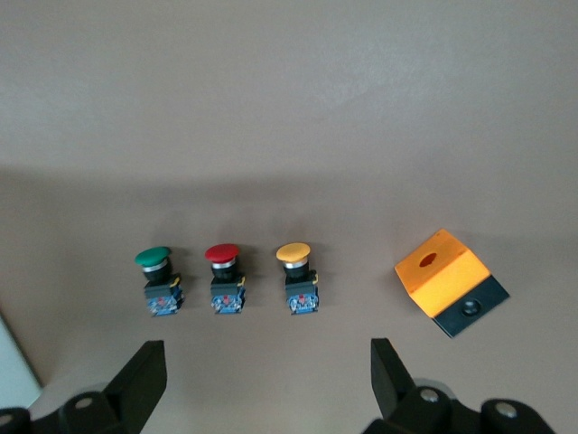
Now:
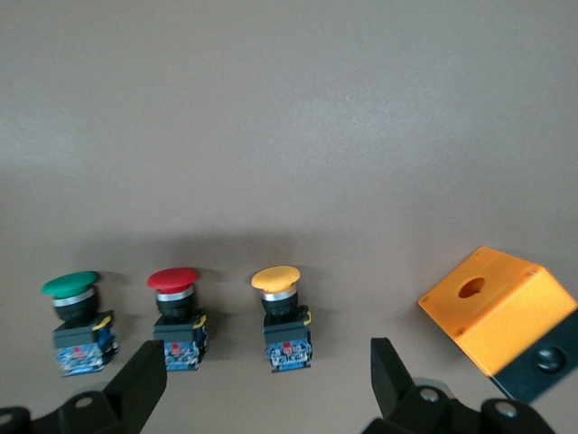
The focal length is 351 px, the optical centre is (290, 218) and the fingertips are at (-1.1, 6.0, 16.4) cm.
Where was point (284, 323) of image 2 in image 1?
[299, 282]
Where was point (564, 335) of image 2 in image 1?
[480, 292]
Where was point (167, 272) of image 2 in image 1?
[218, 248]
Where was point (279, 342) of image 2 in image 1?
[296, 294]
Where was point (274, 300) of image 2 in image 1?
[292, 267]
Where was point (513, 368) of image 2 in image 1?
[446, 313]
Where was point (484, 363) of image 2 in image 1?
[428, 309]
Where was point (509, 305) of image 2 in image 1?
[445, 273]
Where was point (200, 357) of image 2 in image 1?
[242, 304]
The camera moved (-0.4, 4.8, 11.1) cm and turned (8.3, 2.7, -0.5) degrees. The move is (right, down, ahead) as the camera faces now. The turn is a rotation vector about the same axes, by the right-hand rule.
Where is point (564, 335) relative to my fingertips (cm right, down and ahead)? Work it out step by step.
Same point in image 1: (480, 292)
Lens distortion: small
With the camera's turn undone = (480, 292) rotated by (-8.3, -2.7, 0.5) degrees = (466, 346)
Disparity in x = 466 - 564 = -98 px
Pixels from centre = 466 - 290 = 176 px
Depth = (focal length * move right - pixels from centre * move ahead) / disparity = (351 * (-0.4) - 176 * 11.1) / (-98) = (-140.4 - 1953.6) / (-98) = -2094 / (-98) = 21.4 cm
Right of the camera: about 17.0 cm
Down from the camera: about 7.2 cm
From the fingertips = (right, down, depth) - fingertips = (17.0, 7.2, 21.4) - (-1.1, 6.0, 16.4) = (18.1, 1.2, 5.0) cm
Is that point where the fingertips would close? no
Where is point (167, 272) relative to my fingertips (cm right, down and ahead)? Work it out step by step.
Same point in image 1: (218, 248)
Lens distortion: small
With the camera's turn undone = (218, 248) rotated by (-8.3, -2.7, 0.5) degrees = (198, 300)
Disparity in x = 198 - 167 = 31 px
Pixels from centre = 198 - 290 = -92 px
Depth = (focal length * move right - pixels from centre * move ahead) / disparity = (351 * (-0.4) - (-92) * 11.1) / 31 = (-140.4 - (-1021.2)) / 31 = 880.8 / 31 = 28.4 cm
Right of the camera = (x - centre x) * depth / focal length = (167 - 290) * 28.4 / 351 = -10.0 cm
Down from the camera = (y - centre y) * depth / focal length = (272 - 218) * 28.4 / 351 = 4.4 cm
From the fingertips = (right, down, depth) - fingertips = (-10.0, 4.4, 28.4) - (-1.1, 6.0, 16.4) = (-8.9, -1.6, 12.0) cm
Is that point where the fingertips would close? no
